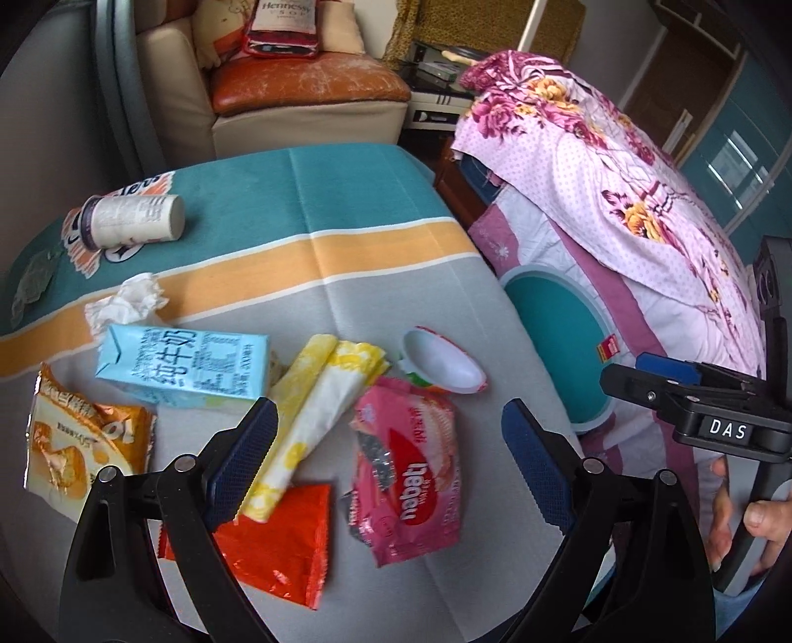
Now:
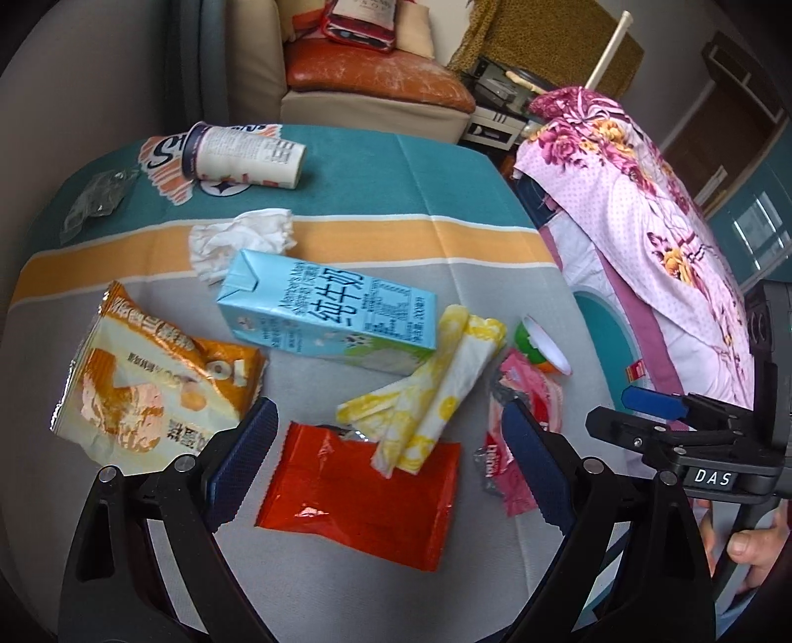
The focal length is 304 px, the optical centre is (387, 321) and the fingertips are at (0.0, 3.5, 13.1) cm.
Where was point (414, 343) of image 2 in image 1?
[239, 395]
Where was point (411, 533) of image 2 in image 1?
[288, 574]
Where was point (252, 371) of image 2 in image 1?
[139, 428]
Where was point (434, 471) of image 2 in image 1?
[302, 515]
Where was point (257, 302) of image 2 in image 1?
[118, 373]
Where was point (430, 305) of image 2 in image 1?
[258, 352]
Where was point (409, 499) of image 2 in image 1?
[277, 541]
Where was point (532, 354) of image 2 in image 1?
[416, 378]
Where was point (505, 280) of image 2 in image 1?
[401, 287]
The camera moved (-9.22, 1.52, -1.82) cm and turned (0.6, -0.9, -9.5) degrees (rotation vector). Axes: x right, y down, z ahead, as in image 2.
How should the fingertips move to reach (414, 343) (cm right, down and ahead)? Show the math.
Match in image 1: (239, 395)
Lens distortion: too large to triangulate
Estimated depth ~ 15.7 cm
Right of the camera = (x - centre x) * depth / focal length = (414 - 387) * 15.7 / 304 = 1.4 cm
Down from the camera = (y - centre y) * depth / focal length = (343 - 321) * 15.7 / 304 = 1.1 cm
Offset = (right, down, depth) - fingertips = (1.4, 1.1, 15.7) - (0.0, 3.5, 13.1) = (1.4, -2.4, 2.6) cm
Would closing now pinch that exact spot? no
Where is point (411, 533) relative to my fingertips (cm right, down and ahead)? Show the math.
Match in image 1: (288, 574)
Lens distortion: too large to triangulate
Estimated depth ~ 13.9 cm
Right of the camera ~ 1.3 cm
Down from the camera ~ 11.8 cm
Offset = (right, down, depth) - fingertips = (1.3, 11.8, 13.9) - (0.0, 3.5, 13.1) = (1.3, 8.3, 0.8) cm
Would closing now pinch that exact spot? no
